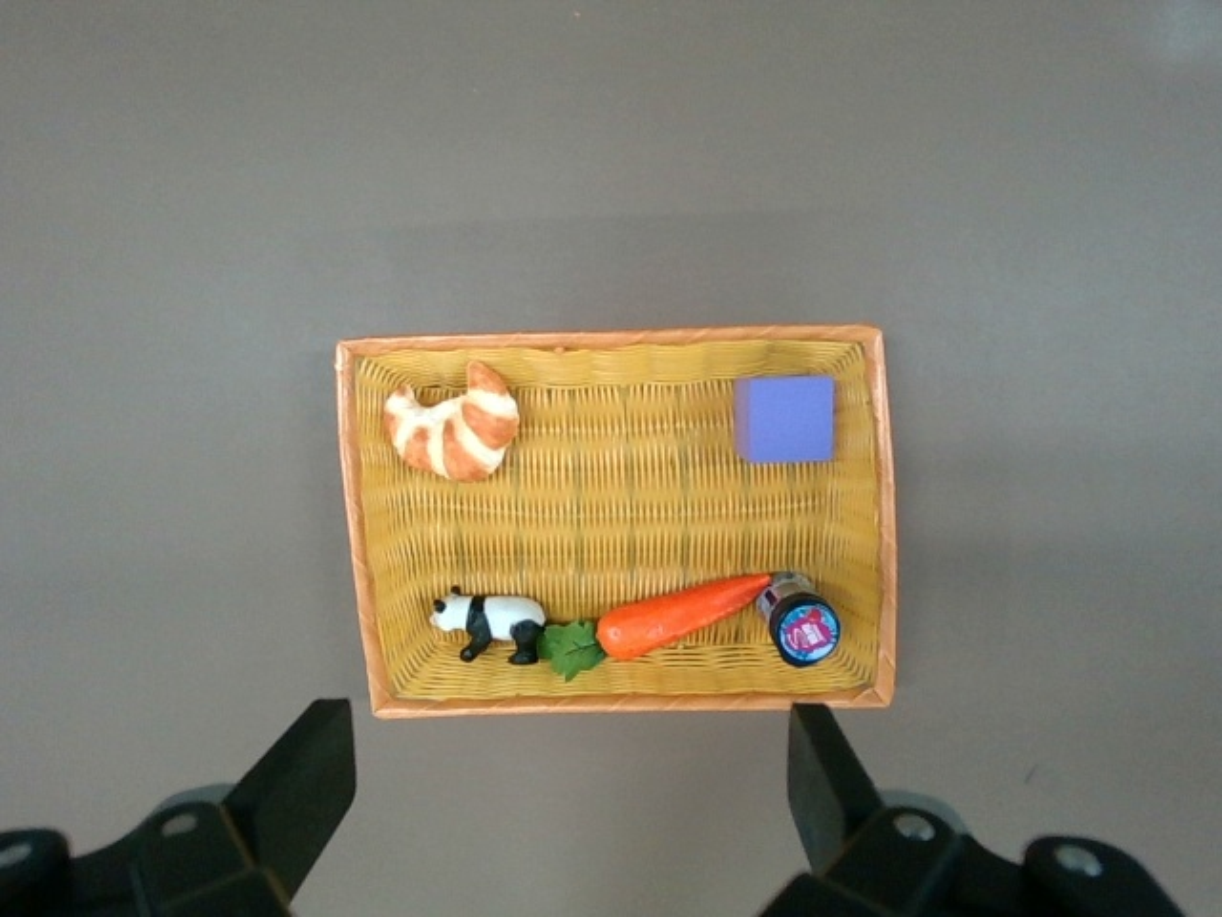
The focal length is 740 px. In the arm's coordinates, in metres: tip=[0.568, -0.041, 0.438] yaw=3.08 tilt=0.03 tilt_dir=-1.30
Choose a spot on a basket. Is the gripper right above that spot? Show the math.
Basket: pixel (621, 497)
Where the gripper would land: (610, 511)
Gap right in the picture ~ 0.009 m
Gap up in the picture ~ 0.012 m
Picture right, in the arm's axes = (cos(yaw), sin(yaw)) = (cos(3.08), sin(3.08)) = (-0.998, 0.062)
Picture up, in the arm's axes = (-sin(yaw), cos(yaw)) = (-0.062, -0.998)
Move = gap right * picture right + gap up * picture up = 0.009 * (-0.998, 0.062) + 0.012 * (-0.062, -0.998) = (-0.010, -0.011) m
New position = tip + move = (0.568, -0.041) + (-0.010, -0.011) = (0.558, -0.052) m
Length of the move = sqrt((-0.010)**2 + (-0.011)**2) = 0.015 m
Lined up (within 0.02 m)? 0.015 < 0.02, so yes
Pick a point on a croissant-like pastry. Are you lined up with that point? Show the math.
Croissant-like pastry: pixel (455, 438)
Where the gripper would land: (610, 511)
Gap right in the picture ~ -0.112 m
Gap up in the picture ~ 0.062 m
Picture right, in the arm's axes = (cos(yaw), sin(yaw)) = (cos(3.08), sin(3.08)) = (-0.998, 0.062)
Picture up, in the arm's axes = (-sin(yaw), cos(yaw)) = (-0.062, -0.998)
Move = gap right * picture right + gap up * picture up = -0.112 * (-0.998, 0.062) + 0.062 * (-0.062, -0.998) = (0.108, -0.069) m
New position = tip + move = (0.568, -0.041) + (0.108, -0.069) = (0.676, -0.110) m
Length of the move = sqrt(0.108**2 + (-0.069)**2) = 0.128 m
Lined up (within 0.02 m)? 0.128 >= 0.02, so no
